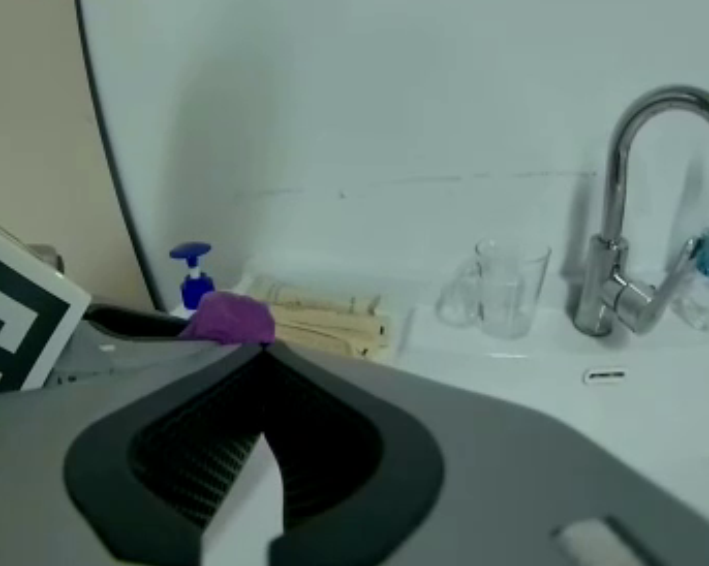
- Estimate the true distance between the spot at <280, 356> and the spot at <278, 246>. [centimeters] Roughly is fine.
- around 43 cm
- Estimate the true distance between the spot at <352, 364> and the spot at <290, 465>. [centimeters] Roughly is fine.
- around 4 cm
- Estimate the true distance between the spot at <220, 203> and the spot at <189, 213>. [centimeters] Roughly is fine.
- around 9 cm
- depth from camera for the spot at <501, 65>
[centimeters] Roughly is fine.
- around 31 cm
